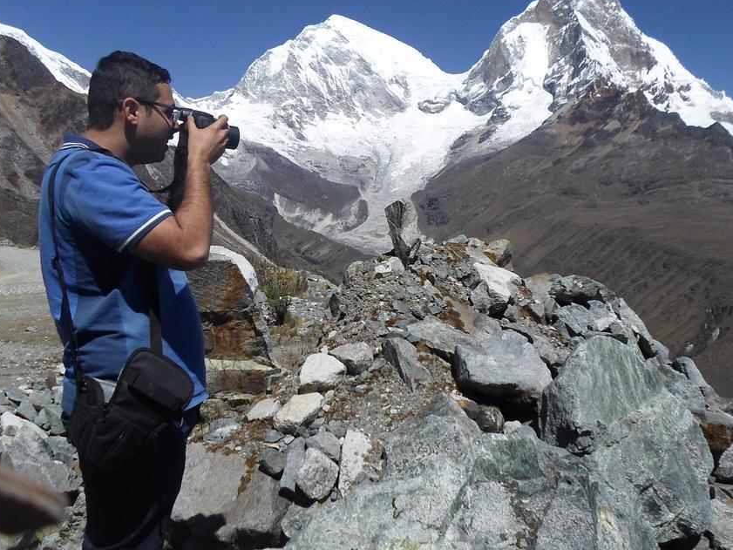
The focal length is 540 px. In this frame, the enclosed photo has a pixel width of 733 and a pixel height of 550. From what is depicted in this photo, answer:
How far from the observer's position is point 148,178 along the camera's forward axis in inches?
1578

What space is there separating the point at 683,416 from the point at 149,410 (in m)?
3.63

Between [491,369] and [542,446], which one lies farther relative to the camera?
[491,369]

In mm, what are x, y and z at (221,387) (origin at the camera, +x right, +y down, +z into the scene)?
(-1173, 911, 4429)

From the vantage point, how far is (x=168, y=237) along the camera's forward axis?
5.28 ft

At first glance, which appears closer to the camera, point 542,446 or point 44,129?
point 542,446

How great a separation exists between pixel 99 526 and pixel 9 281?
39.4 ft

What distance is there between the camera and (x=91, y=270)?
168 centimetres

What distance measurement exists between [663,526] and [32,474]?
3.81 meters

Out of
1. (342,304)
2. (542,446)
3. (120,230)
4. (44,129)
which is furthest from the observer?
(44,129)

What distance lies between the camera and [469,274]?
6.70 metres

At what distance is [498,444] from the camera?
2.99 meters

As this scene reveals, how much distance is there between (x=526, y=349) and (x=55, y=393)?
12.8 ft

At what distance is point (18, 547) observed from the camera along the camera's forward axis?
115 inches

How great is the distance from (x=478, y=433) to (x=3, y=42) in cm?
6088

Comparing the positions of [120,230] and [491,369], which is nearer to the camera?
[120,230]

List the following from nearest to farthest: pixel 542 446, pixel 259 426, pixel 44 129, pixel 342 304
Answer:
pixel 542 446 < pixel 259 426 < pixel 342 304 < pixel 44 129

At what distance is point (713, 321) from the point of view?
152 ft

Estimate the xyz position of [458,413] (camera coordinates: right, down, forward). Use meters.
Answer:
(0.60, 0.90, 3.52)

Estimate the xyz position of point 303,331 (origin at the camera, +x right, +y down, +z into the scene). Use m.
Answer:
(-0.73, 0.66, 6.34)

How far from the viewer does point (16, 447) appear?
3.46 m

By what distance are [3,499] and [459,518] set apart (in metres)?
2.28

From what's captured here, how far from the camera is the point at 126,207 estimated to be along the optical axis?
1590 mm
